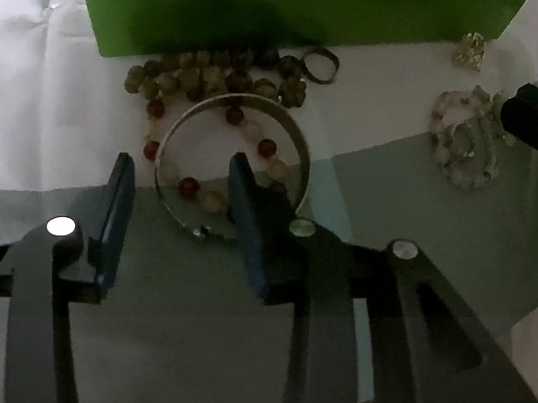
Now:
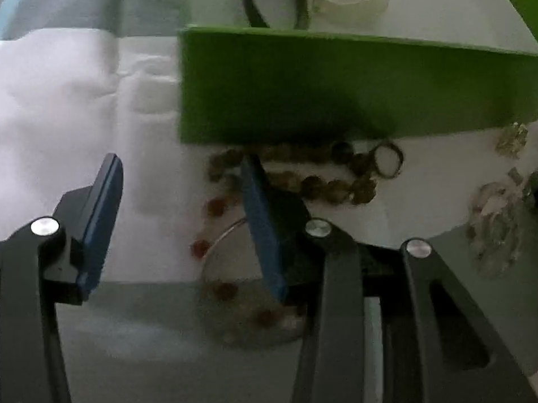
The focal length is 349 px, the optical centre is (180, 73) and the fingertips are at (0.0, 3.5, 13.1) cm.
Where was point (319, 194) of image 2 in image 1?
[244, 95]
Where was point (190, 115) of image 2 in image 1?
[101, 19]
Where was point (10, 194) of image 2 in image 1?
out of view
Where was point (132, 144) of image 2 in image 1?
[61, 63]
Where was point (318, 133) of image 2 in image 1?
[240, 41]
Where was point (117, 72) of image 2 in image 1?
[49, 6]
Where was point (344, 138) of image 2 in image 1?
[268, 43]
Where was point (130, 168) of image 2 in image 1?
[58, 84]
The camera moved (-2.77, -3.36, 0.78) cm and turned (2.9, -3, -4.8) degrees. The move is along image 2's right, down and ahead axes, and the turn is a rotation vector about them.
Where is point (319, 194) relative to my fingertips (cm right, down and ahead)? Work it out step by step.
In image 1: (244, 95)
Lens distortion: too large to triangulate
Depth by eye ≈ 14.3 cm
Right of the camera ≈ 6.3 cm
Down from the camera ≈ 5.5 cm
Offset = (right, down, depth) − fingertips = (6.3, 5.5, 14.3) − (0.0, 3.5, 13.1) = (6.3, 2.0, 1.2) cm
Between the fingers? no
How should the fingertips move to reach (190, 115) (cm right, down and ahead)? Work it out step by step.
In image 1: (101, 19)
Lens distortion: small
Without the rotation = (101, 19) rotated by (-2.9, 3, 4.8) degrees = (124, 32)
Disparity in y = 32 − 115 = -83 px
Pixels from centre = 32 − 73 = -41 px
Depth = (focal length × move down − pixels from centre × move ahead) / disparity = (349 × (-3.36) − (-41) × 0.78) / (-83) = (-1172.64 − (-31.98)) / (-83) = -1140.66 / (-83) = 13.7 cm
Right of the camera = (x − centre x) × depth / focal length = (190 − 180) × 13.7 / 349 = 0.4 cm
Down from the camera = (y − centre y) × depth / focal length = (115 − 73) × 13.7 / 349 = 1.6 cm
Offset = (right, down, depth) − fingertips = (0.4, 1.6, 13.7) − (0.0, 3.5, 13.1) = (0.4, -1.9, 0.6) cm
Between the fingers? maybe
